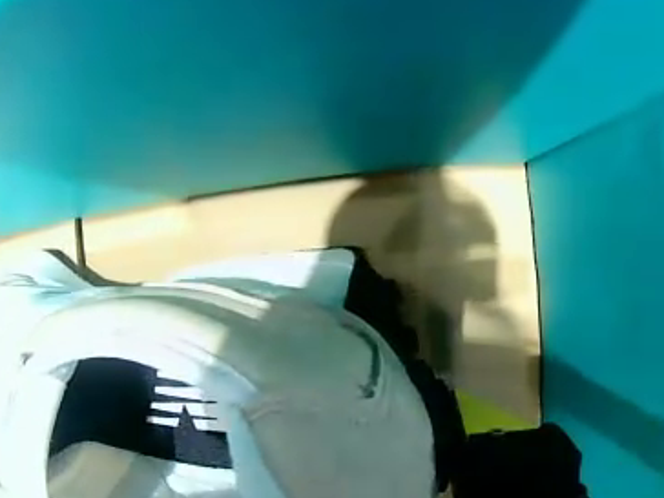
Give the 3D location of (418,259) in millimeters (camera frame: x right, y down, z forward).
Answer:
(34, 4, 149)

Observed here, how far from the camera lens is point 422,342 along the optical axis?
15.0cm

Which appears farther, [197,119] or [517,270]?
[517,270]

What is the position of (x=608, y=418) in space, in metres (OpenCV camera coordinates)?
(0.085, 0.055, 0.091)

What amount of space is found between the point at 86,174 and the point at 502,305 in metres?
0.161

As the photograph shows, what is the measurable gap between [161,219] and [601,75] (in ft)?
0.546

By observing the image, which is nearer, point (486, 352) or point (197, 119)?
point (197, 119)

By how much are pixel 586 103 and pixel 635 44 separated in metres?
0.031

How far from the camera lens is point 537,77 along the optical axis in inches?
2.41

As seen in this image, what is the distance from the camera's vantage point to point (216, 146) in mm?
99

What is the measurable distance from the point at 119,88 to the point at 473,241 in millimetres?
133

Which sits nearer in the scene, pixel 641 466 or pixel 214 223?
pixel 641 466

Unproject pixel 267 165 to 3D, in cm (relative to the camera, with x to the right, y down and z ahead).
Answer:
(-2.2, -2.7, 12.4)

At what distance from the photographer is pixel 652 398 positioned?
0.226ft

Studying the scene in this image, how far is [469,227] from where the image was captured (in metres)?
0.147

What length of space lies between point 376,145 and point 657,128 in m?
0.077

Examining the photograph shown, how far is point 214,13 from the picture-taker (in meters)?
0.041

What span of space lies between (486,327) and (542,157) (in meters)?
0.072

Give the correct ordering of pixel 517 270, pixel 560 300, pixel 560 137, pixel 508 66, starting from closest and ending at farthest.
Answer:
1. pixel 508 66
2. pixel 560 137
3. pixel 560 300
4. pixel 517 270

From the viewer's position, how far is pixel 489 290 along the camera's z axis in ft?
0.480

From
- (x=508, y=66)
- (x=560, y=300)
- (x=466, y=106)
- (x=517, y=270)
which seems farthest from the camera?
(x=517, y=270)

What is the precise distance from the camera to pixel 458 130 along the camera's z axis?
98mm

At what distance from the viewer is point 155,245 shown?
0.530 feet
